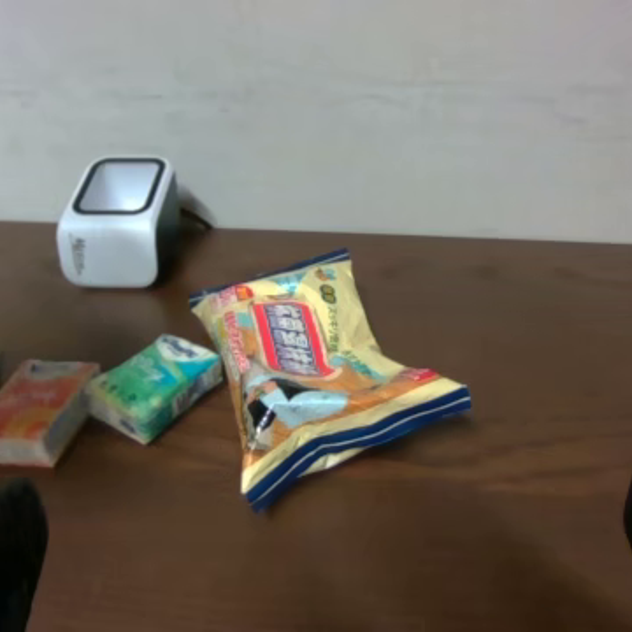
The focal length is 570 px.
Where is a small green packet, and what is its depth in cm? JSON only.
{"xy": [151, 387], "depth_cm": 34.0}
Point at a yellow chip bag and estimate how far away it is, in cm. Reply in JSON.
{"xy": [327, 401], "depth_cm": 29.4}
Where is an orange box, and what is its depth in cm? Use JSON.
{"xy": [20, 430], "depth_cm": 31.5}
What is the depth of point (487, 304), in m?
0.48
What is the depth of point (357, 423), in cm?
29.5
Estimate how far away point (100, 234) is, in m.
0.48
